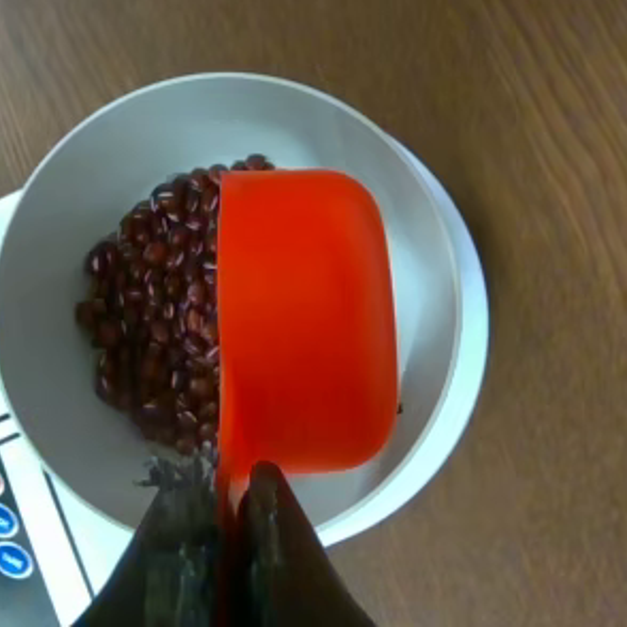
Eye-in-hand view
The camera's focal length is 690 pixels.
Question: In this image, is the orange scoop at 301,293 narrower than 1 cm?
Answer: nope

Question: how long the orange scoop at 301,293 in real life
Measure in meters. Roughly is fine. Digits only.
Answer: 0.05

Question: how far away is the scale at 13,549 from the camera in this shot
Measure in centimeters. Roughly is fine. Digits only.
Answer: 24

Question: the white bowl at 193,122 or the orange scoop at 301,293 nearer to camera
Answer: orange scoop

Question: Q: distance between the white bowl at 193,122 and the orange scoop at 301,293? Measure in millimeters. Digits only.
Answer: 98

